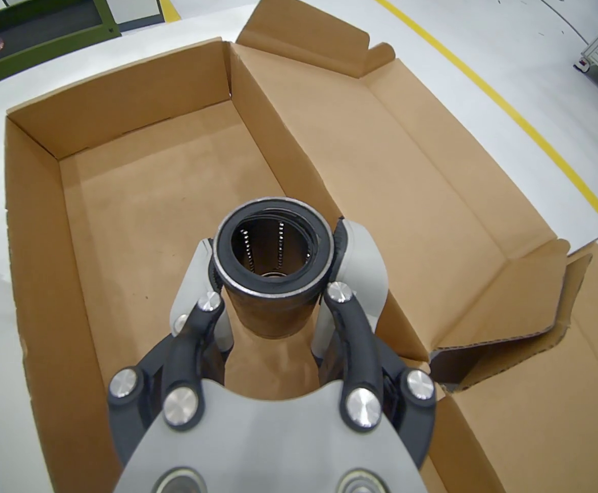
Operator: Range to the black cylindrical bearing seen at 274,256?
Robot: 13.9cm
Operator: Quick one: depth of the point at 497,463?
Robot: 12.7cm
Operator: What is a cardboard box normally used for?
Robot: A cardboard box is normally used for storing, packing or shipping goods.
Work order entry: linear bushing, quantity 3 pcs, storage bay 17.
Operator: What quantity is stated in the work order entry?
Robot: 3 pcs
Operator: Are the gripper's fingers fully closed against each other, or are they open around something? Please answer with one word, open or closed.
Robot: Open
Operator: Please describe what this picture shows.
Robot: The picture shows a two-fingered gripper holding a hollow metal cylindrical part with a black inner rim above an open, otherwise empty cardboard box.
